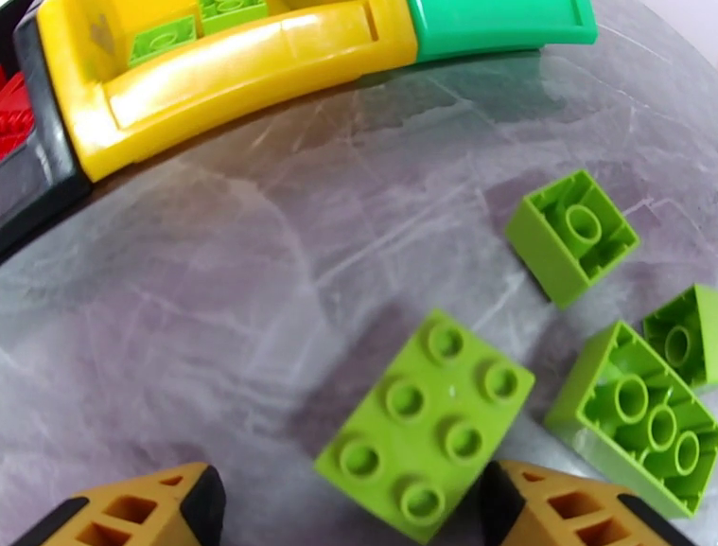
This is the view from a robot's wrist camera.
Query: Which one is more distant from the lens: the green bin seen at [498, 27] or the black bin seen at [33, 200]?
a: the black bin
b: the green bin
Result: b
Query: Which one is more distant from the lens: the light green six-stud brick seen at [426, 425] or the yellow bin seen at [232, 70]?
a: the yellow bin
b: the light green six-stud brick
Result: a
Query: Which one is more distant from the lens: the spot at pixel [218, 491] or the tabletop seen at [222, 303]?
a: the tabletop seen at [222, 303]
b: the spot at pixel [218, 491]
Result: a
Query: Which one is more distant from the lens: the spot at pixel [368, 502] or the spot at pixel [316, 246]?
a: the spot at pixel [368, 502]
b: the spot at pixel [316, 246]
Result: b
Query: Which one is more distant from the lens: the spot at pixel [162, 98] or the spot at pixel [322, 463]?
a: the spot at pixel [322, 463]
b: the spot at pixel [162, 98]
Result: b
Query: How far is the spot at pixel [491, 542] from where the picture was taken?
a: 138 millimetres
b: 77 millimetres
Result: b
